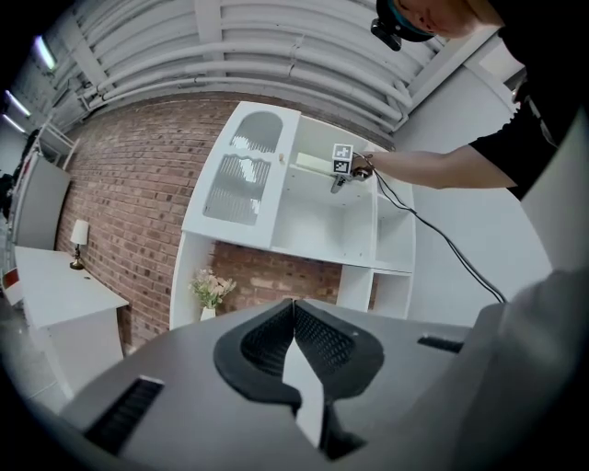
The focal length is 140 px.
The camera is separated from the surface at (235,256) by 26.7 inches.
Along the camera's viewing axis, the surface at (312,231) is 27.3 inches out.
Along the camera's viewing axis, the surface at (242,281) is 26.2 inches out.
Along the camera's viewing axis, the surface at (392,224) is 28.0 inches out.
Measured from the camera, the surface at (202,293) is 18.1 inches away.
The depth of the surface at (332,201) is 27.6 inches.
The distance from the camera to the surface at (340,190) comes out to 23.0 inches.
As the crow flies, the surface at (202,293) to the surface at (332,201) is 28.7 inches.
